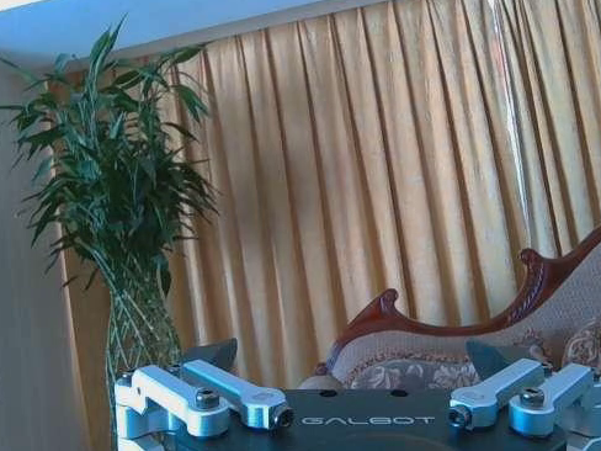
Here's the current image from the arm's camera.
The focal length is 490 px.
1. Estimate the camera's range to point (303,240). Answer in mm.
2571
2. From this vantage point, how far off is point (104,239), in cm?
194.8
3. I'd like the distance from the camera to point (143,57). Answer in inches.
107.2
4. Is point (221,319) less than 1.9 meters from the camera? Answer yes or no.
No
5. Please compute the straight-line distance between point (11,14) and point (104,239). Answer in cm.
103.9
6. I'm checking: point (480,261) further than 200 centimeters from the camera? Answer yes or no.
Yes
